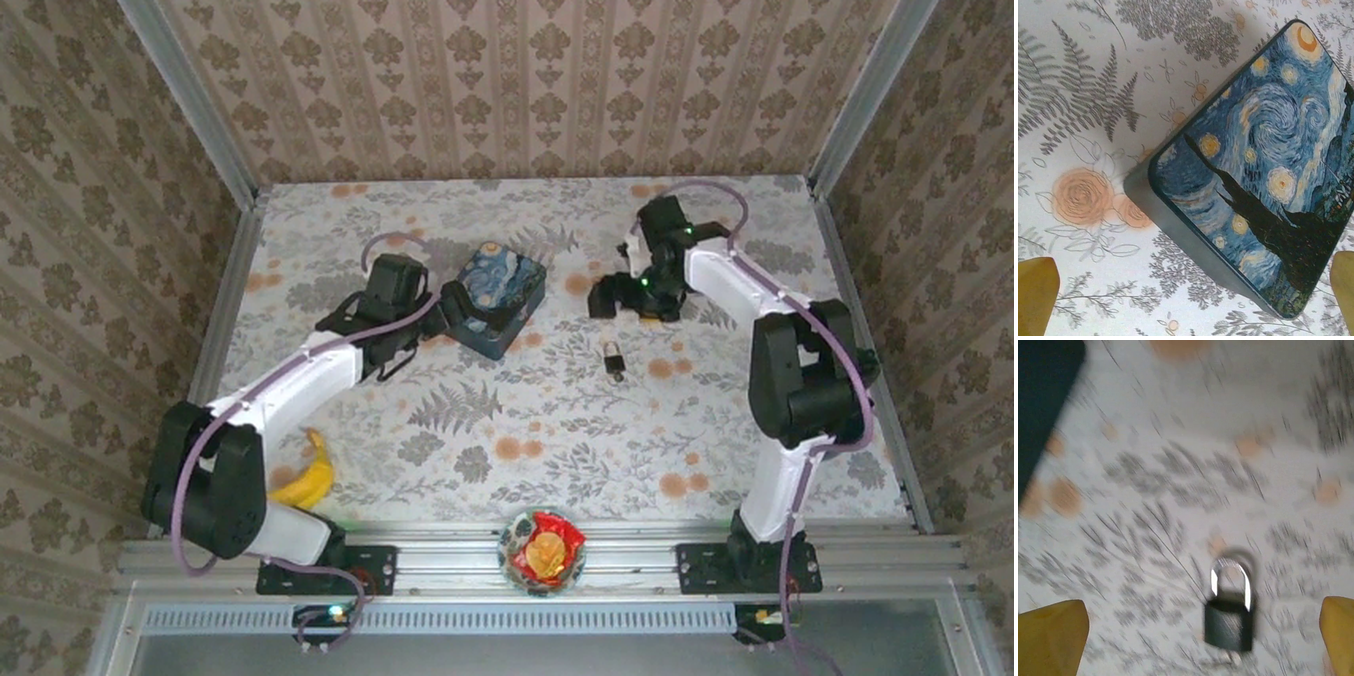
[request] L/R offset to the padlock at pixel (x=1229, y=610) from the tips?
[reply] Right by 1.7 cm
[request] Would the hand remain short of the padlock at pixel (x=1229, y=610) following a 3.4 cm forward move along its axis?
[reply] Yes
